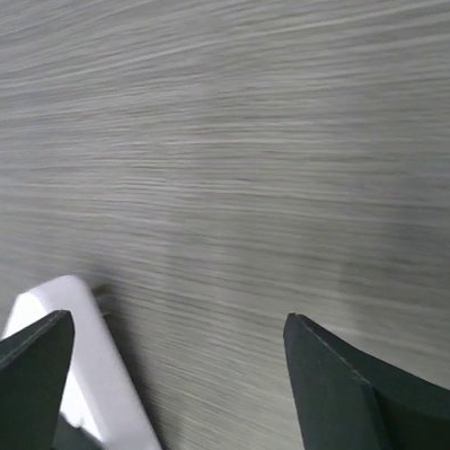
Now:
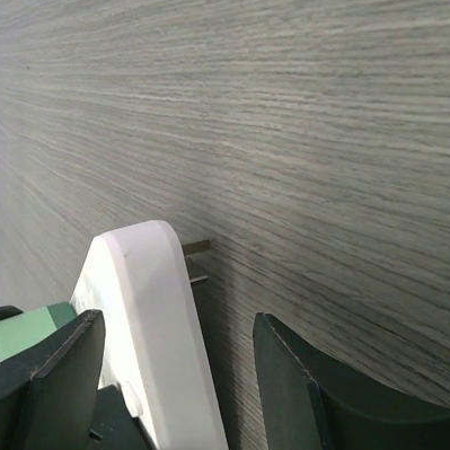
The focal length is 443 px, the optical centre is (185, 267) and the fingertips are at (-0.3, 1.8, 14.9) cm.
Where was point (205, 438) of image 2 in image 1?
[136, 428]
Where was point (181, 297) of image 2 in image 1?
[96, 326]
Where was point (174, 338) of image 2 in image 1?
[97, 357]
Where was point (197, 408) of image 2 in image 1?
[125, 406]
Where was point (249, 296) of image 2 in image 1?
[144, 318]
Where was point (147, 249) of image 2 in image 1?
[67, 295]
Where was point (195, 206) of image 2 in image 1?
[90, 263]
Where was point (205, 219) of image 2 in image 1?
[100, 271]
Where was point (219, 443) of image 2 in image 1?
[147, 431]
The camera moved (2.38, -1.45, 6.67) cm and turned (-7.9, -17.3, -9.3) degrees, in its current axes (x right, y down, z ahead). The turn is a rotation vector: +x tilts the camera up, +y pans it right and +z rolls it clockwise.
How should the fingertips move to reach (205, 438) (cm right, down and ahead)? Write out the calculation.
Match in image 1: (136, 428)
Lens distortion: small
Without the rotation = (136, 428) rotated by (7.9, 17.3, 9.3) degrees = (250, 363)
Disparity in y = 363 − 438 = -75 px
Pixels from centre = 363 − 267 = 96 px
Depth = (focal length × move down − pixels from centre × move ahead) / disparity = (443 × (-1.45) − 96 × 6.67) / (-75) = (-642.35 − 640.32) / (-75) = -1282.67 / (-75) = 17.1 cm
Right of the camera = (x − centre x) × depth / focal length = (205 − 185) × 17.1 / 443 = 0.8 cm
Down from the camera = (y − centre y) × depth / focal length = (438 − 267) × 17.1 / 443 = 6.6 cm
Offset = (right, down, depth) − fingertips = (0.8, 6.6, 17.1) − (-0.3, 1.8, 14.9) = (1.1, 4.8, 2.2) cm
Between the fingers? no
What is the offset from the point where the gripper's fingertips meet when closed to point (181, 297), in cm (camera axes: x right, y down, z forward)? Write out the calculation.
Match in image 1: (96, 326)
Lens distortion: small
Without the rotation = (96, 326) rotated by (7.9, 17.3, 9.3) degrees = (228, 260)
Disparity in x = 228 − 181 = 47 px
Pixels from centre = 228 − 185 = 43 px
Depth = (focal length × move right − pixels from centre × move ahead) / disparity = (443 × 2.38 − 43 × 6.67) / 47 = (1054.34 − 286.81) / 47 = 767.53 / 47 = 16.3 cm
Right of the camera = (x − centre x) × depth / focal length = (181 − 185) × 16.3 / 443 = -0.1 cm
Down from the camera = (y − centre y) × depth / focal length = (297 − 267) × 16.3 / 443 = 1.1 cm
Offset = (right, down, depth) − fingertips = (-0.1, 1.1, 16.3) − (-0.3, 1.8, 14.9) = (0.2, -0.7, 1.4) cm
Between the fingers? maybe
